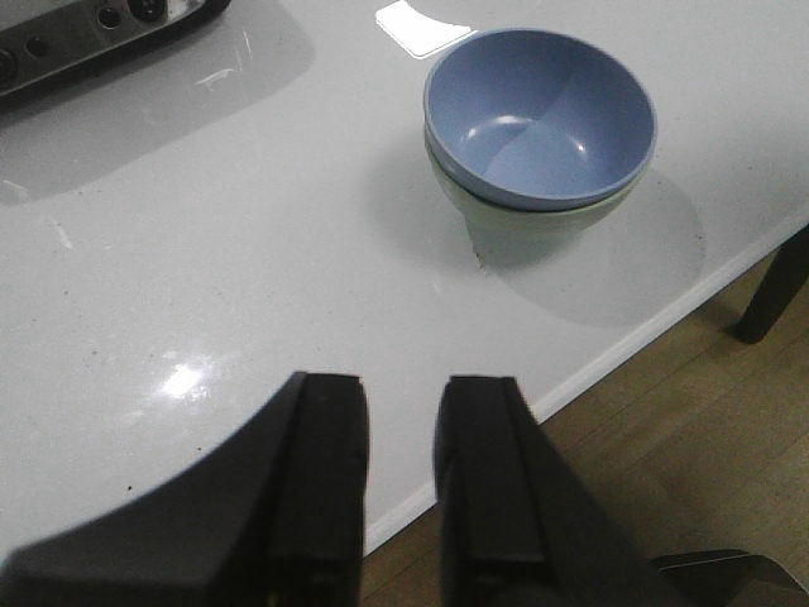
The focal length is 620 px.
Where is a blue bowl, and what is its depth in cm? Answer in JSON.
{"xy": [540, 123], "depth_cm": 41.6}
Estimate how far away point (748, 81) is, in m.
0.460
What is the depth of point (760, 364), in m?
1.149
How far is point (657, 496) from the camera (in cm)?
103.4
